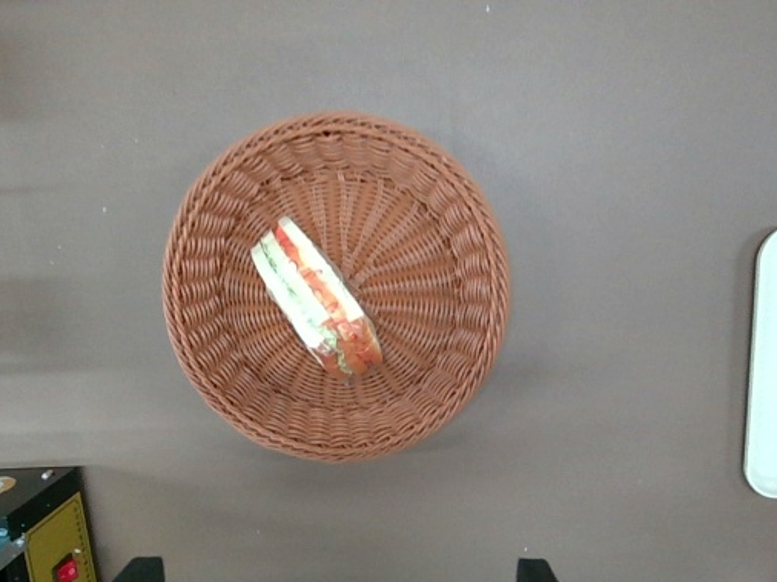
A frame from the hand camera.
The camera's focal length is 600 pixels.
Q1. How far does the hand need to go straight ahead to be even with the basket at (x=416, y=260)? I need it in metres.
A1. Close to 0.394 metres.

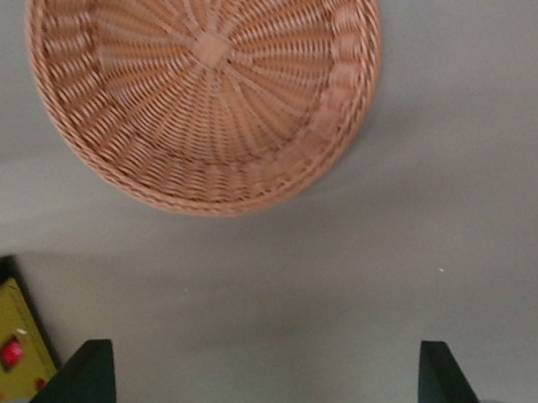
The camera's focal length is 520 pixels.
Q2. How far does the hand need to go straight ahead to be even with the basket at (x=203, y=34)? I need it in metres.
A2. Close to 0.329 metres.

